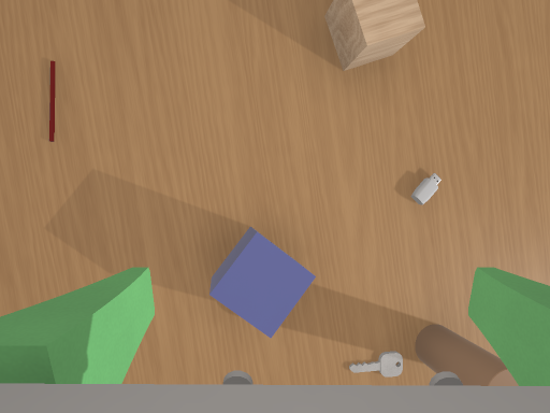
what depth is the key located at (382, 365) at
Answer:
around 258 millimetres
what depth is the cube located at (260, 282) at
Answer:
around 200 millimetres
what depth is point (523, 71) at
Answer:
around 277 millimetres
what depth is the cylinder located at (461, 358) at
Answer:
around 220 millimetres
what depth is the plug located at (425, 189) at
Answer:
around 256 millimetres
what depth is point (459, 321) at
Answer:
around 272 millimetres
